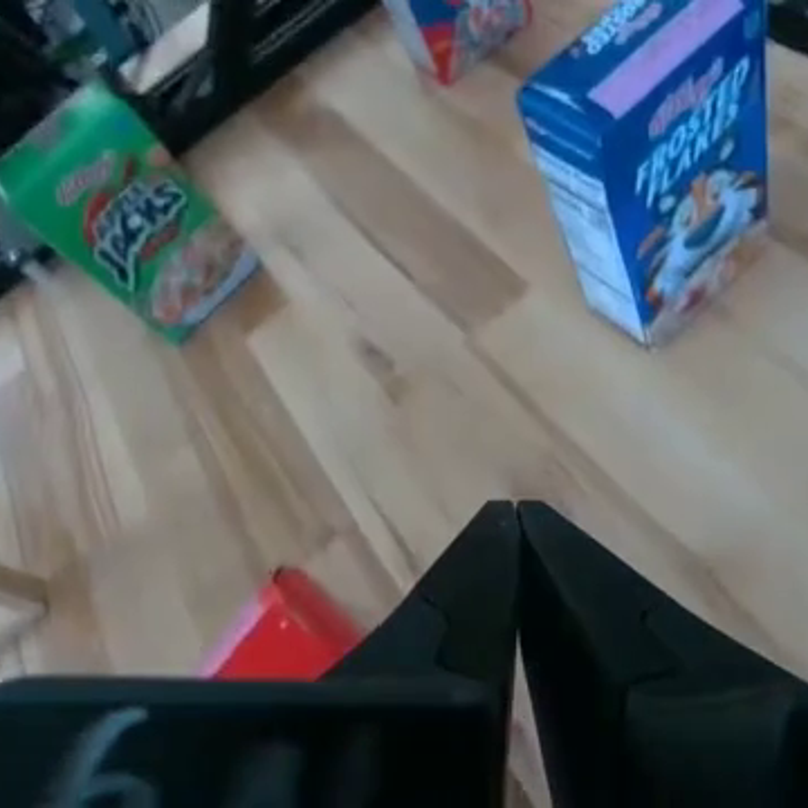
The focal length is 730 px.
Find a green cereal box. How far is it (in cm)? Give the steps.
Position in the image: (95, 191)
Edge pixels: (34, 130), (199, 322)
Apparent span = sqrt((199 - 34)**2 + (322 - 130)**2) = 253 px
Physical span ~ 12.5 cm
Distance from the camera = focal length * physical span / apparent span = 730 * 12.5 / 253 = 36.1 cm
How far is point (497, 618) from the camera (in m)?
0.07
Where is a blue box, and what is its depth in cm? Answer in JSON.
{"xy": [643, 104], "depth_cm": 21.8}
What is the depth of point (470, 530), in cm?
9.3
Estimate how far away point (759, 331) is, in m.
0.30
